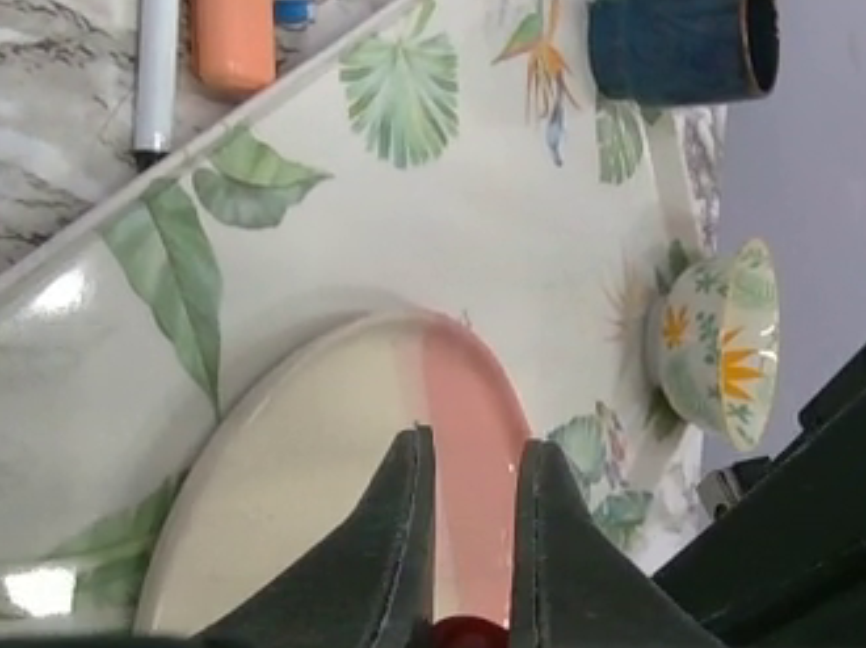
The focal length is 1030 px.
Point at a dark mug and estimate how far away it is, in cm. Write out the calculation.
Position in the image: (688, 38)
Edges: (592, 20), (775, 5)
Span in the image = √((775 − 592)² + (20 − 5)²) = 184 px
True span ≈ 9.0 cm
Distance = focal length × true span ÷ span in the image = 1030 × 9.0 ÷ 184 = 50.4 cm
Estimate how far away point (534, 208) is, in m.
0.46
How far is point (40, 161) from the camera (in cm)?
25.4
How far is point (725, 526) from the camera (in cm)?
16.7
